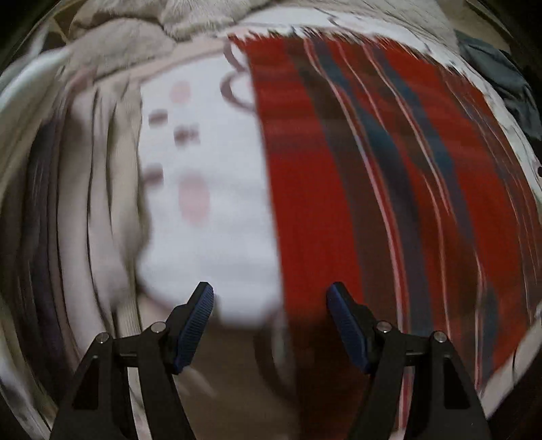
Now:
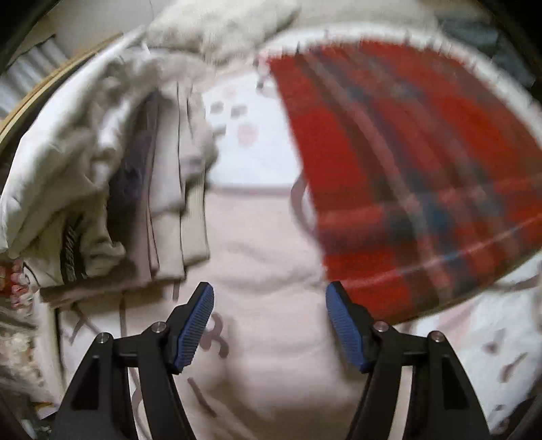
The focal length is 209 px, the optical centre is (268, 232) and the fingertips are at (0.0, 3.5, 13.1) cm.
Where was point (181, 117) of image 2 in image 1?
[94, 158]
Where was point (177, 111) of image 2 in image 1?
[89, 145]
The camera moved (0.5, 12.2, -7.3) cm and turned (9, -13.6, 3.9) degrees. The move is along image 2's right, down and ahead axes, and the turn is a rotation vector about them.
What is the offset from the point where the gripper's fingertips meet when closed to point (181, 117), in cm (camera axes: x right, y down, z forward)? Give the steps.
Same point in image 1: (94, 158)
Lens distortion: too large to triangulate
Depth by eye ≈ 21.4 cm
Right of the camera ≈ -10.8 cm
Down from the camera ≈ -14.2 cm
Offset = (right, down, depth) - fingertips = (-10.8, -14.2, 21.4) - (0.0, 3.5, 13.1) = (-10.8, -17.7, 8.3) cm
Is that point where the fingertips would close? no
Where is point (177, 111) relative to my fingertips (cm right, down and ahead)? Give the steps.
Same point in image 1: (89, 145)
Lens distortion: too large to triangulate
Depth by eye ≈ 21.3 cm
Right of the camera ≈ -11.4 cm
Down from the camera ≈ -15.3 cm
Offset = (right, down, depth) - fingertips = (-11.4, -15.3, 21.3) - (0.0, 3.5, 13.1) = (-11.4, -18.8, 8.2) cm
Is that point where the fingertips would close? no
